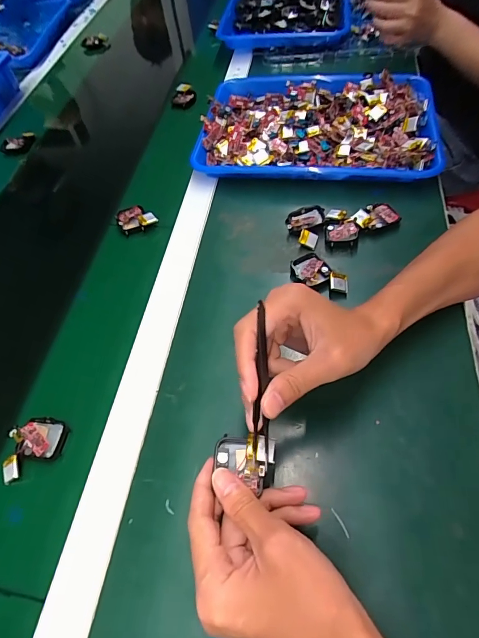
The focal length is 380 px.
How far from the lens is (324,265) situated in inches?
16.86

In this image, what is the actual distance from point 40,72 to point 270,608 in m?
1.025

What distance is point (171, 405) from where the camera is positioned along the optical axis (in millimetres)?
367

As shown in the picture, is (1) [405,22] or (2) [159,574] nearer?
(2) [159,574]

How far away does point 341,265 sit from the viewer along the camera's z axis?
440mm

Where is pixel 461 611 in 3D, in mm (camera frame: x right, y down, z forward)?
(156, 206, 269)

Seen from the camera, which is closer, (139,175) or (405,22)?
(405,22)

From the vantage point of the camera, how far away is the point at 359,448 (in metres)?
0.328

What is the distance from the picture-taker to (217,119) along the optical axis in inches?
22.21

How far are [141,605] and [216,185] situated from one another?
48.3 centimetres

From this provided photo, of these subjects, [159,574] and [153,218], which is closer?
[159,574]

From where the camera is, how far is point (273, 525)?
23.3cm

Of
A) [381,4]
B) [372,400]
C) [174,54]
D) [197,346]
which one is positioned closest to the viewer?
[372,400]

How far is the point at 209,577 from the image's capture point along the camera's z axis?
0.222m

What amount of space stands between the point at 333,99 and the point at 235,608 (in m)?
0.616

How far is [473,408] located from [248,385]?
216 mm

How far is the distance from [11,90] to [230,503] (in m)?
0.878

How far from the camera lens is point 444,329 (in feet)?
1.207

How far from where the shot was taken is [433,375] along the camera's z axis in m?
0.352

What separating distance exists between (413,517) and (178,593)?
0.188m

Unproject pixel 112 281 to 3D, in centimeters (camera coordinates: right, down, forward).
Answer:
(-16.1, -4.7, 48.3)

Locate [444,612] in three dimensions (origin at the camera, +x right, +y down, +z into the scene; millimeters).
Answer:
(144, 206, 269)

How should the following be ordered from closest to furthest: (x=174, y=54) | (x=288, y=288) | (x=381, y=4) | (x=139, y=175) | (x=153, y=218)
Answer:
1. (x=288, y=288)
2. (x=153, y=218)
3. (x=381, y=4)
4. (x=139, y=175)
5. (x=174, y=54)
